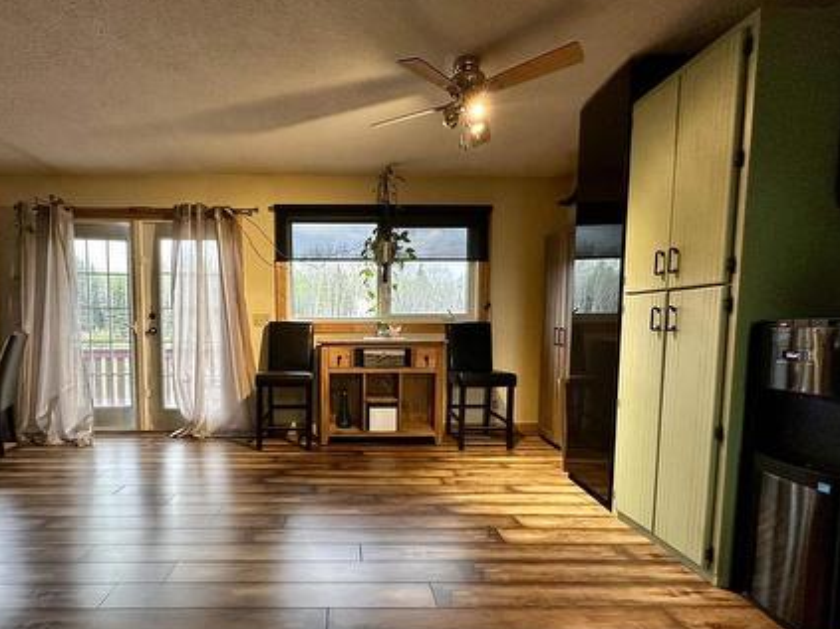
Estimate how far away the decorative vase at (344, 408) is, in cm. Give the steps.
Opposite edges: (341, 387), (343, 428)
Physical size ≈ 34.5 cm
Size in pixels = √((343 − 341)² + (428 − 387)²) = 41 px
Focal length ≈ 490 px
Distance from the camera = focal length × physical size ÷ size in pixels = 490 × 34.5 ÷ 41 = 412.3 cm
